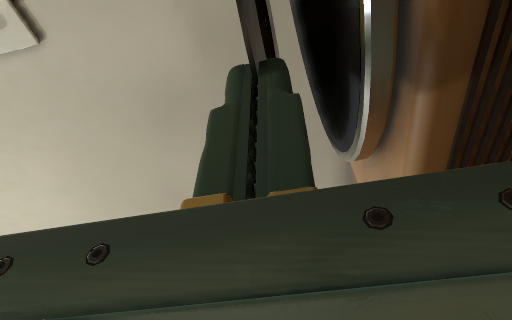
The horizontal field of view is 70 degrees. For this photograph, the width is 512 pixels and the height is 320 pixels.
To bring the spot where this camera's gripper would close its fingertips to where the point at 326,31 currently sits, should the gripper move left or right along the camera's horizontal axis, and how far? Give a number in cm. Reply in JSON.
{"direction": "right", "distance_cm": 3.2}

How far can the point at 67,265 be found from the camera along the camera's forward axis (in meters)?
0.067

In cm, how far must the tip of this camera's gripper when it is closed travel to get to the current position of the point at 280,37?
34.3

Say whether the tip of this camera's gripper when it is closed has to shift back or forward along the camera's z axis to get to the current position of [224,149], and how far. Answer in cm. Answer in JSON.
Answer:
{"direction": "back", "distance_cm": 4.6}

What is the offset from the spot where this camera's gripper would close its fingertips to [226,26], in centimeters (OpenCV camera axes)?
(-3.8, -13.3, 30.0)

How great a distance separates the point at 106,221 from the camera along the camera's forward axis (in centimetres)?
7.4

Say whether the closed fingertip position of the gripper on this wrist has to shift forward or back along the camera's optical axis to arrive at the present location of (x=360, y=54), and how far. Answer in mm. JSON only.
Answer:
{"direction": "back", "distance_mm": 27}

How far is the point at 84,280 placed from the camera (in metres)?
0.064

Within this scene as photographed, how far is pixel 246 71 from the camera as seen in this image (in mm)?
138

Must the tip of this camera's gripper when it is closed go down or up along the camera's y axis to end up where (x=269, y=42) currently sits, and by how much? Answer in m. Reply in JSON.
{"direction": "up", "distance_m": 0.037}

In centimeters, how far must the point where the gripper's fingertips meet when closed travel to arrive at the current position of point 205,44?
34.1

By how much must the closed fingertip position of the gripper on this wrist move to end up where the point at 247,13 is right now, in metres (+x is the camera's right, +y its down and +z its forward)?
(-0.005, -0.022, -0.016)

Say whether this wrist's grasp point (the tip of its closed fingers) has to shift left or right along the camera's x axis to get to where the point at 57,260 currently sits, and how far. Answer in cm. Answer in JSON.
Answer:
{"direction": "left", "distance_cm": 4.0}

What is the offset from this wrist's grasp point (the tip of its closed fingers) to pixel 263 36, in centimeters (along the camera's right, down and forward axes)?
(0.2, -3.0, 3.1)

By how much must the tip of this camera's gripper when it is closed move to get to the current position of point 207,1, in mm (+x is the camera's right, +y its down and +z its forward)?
(-59, -153, 275)

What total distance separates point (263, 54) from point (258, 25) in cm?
1.3

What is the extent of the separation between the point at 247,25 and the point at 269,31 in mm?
105

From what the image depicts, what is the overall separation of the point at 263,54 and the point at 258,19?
1.7cm

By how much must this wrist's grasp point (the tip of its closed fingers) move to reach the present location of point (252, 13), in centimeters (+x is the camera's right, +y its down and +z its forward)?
(-0.4, -2.9, 0.0)

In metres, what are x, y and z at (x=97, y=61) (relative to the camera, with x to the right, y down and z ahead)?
(-0.203, -0.126, 0.466)
